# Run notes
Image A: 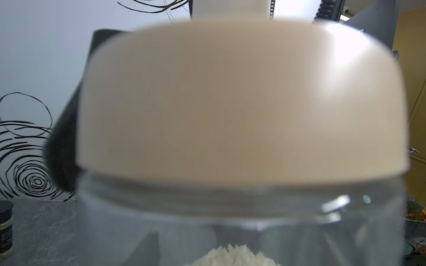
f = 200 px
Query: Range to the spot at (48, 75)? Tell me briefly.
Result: Approximately 22.9 inches.
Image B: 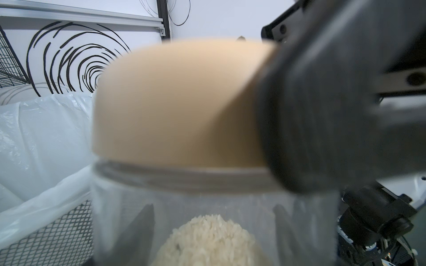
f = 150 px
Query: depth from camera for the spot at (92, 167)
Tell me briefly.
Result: Close to 3.5 inches.
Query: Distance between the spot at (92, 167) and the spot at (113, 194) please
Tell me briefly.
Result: ~1.2 inches
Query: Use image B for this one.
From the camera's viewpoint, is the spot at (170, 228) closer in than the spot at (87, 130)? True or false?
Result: true
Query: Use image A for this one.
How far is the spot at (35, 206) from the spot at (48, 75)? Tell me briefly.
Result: It's about 13.2 inches.
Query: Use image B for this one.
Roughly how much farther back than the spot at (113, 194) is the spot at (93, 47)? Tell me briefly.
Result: That's about 15.7 inches.
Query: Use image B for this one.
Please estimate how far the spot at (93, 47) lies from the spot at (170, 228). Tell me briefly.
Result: Just about 24.1 inches.
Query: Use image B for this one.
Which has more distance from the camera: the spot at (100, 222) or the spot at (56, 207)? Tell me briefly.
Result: The spot at (56, 207) lies farther out.
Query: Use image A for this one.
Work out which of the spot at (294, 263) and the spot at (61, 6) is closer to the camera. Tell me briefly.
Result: Looks like the spot at (294, 263).
